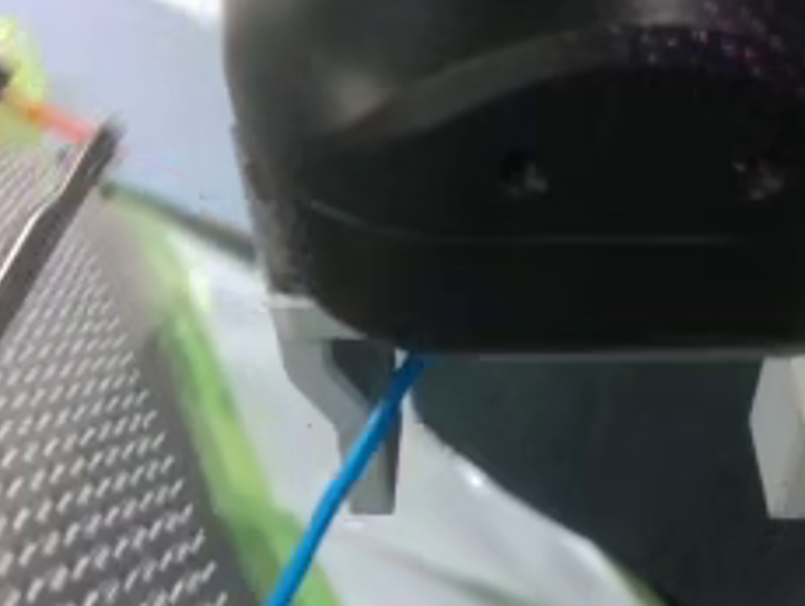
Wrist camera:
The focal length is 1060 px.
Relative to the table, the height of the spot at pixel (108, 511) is 0 mm.
